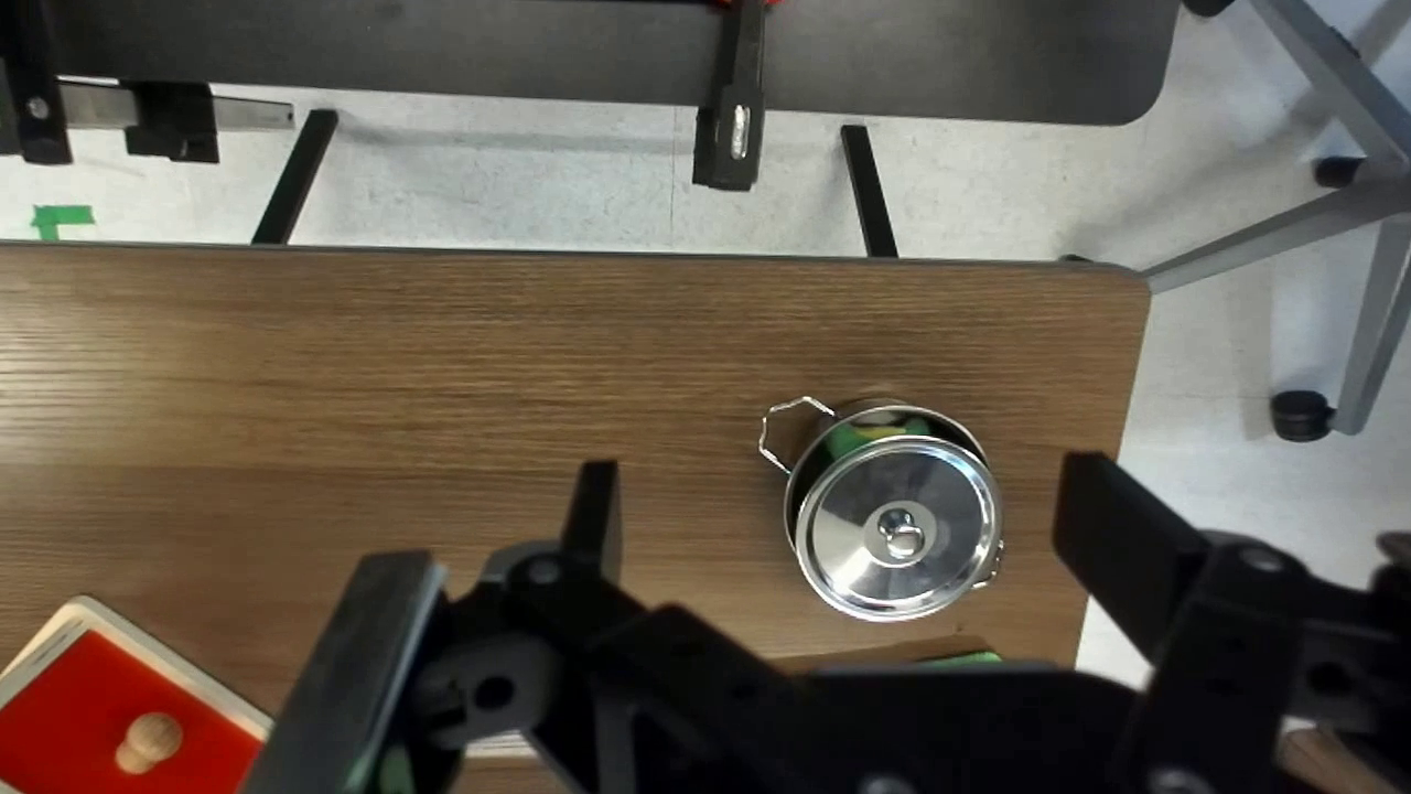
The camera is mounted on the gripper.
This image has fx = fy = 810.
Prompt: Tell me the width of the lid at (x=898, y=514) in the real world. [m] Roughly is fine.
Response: Something like 0.10 m.

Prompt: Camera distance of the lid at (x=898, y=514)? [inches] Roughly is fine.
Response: That's 15 in.

